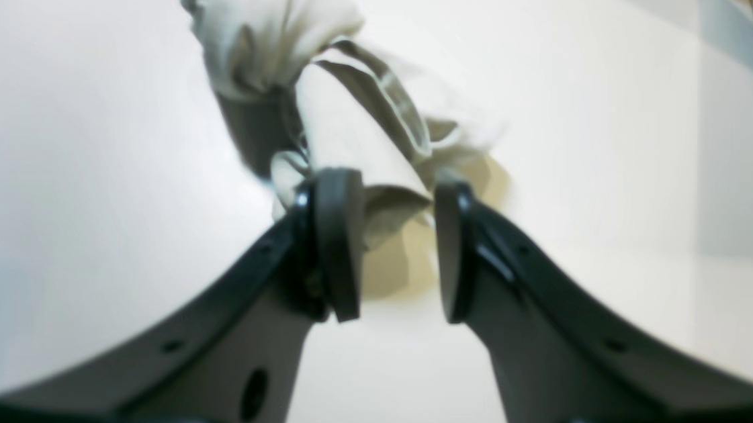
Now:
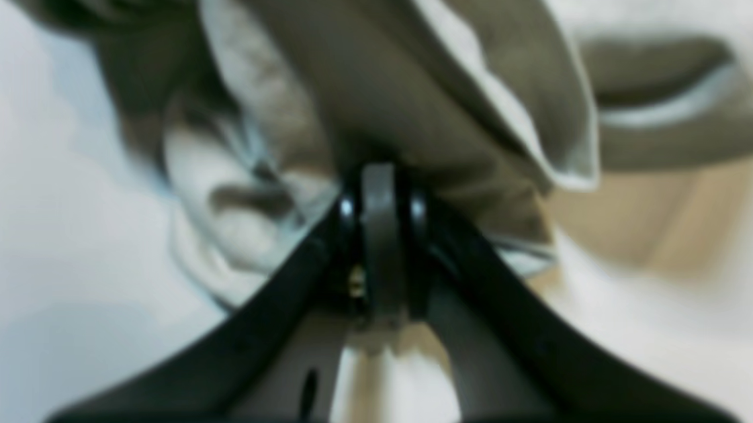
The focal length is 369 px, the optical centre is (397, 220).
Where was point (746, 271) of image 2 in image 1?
[522, 206]
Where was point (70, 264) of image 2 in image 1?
[233, 211]
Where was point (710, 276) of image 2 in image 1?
[508, 209]
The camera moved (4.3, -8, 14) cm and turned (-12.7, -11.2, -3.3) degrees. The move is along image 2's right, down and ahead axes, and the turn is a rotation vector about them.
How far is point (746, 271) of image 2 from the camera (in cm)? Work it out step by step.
In image 1: (522, 206)
Lens distortion: small
With the camera's turn undone = (522, 206) rotated by (12.7, 11.2, 3.3) degrees = (619, 127)
Shift in y = 127 - 271 = -144 px
Pixels from centre = 127 - 220 = -93 px
Depth = (focal length * move down - pixels from centre * move ahead) / shift = (369 * (-8) - (-93) * 14) / (-144) = (-2952 - (-1302)) / (-144) = -1650 / (-144) = 11.5 cm
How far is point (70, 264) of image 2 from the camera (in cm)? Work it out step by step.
In image 1: (233, 211)
Lens distortion: small
With the camera's turn undone = (233, 211) rotated by (12.7, 11.2, 3.3) degrees = (313, 123)
Shift in x = 313 - 70 = 243 px
Pixels from centre = 313 - 397 = -84 px
Depth = (focal length * move right - pixels from centre * move ahead) / shift = (369 * 4.3 - (-84) * 14) / 243 = (1586.7 - (-1176)) / 243 = 2762.7 / 243 = 11.4 cm
